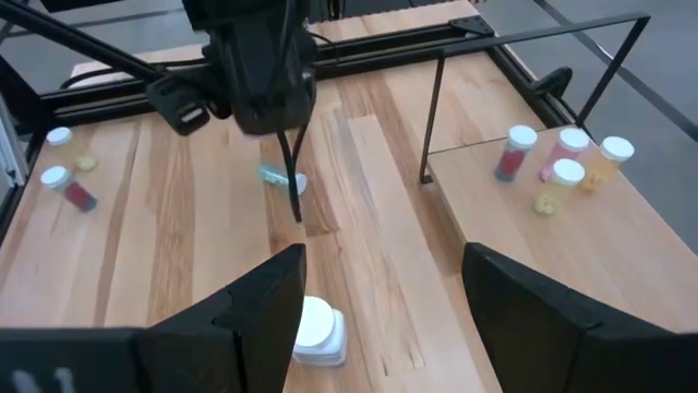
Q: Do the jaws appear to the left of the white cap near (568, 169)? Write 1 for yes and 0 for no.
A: 1
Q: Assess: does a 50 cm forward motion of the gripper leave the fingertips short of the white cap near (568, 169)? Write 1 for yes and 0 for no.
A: 0
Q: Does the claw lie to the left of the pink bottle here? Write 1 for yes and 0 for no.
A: 1
